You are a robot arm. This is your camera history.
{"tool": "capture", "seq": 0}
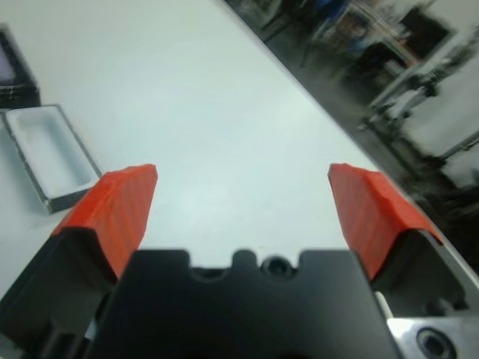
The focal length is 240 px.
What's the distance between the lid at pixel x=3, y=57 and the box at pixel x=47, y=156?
11.4 centimeters
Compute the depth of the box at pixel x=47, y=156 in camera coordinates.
22.5 centimeters
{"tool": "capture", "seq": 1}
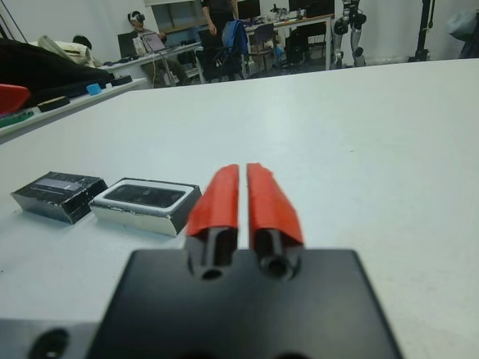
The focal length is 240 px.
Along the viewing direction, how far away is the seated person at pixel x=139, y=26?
308.8 centimeters
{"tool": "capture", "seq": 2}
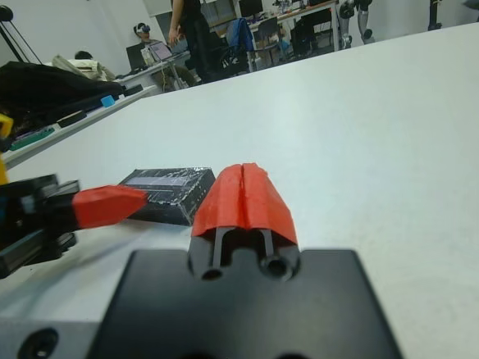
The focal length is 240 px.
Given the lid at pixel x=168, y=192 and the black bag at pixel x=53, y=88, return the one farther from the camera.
The black bag
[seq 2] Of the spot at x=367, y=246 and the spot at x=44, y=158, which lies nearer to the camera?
The spot at x=367, y=246
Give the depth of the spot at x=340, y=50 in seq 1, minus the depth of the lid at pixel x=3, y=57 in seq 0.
251.3 centimeters
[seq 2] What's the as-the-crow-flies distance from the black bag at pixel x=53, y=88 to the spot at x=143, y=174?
121.9 centimeters
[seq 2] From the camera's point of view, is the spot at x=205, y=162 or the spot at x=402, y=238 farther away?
The spot at x=205, y=162
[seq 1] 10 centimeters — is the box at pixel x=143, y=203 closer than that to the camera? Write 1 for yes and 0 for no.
0
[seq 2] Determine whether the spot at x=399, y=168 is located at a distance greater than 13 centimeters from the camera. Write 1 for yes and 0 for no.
1
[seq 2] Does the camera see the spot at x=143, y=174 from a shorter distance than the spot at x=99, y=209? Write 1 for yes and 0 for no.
0
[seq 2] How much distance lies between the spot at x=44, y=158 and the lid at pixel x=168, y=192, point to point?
58.9 centimeters
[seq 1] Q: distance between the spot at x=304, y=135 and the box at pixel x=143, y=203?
23.0 centimeters
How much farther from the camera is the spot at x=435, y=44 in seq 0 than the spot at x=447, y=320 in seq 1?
244.2 centimeters
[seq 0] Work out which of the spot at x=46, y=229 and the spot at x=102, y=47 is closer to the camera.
The spot at x=46, y=229
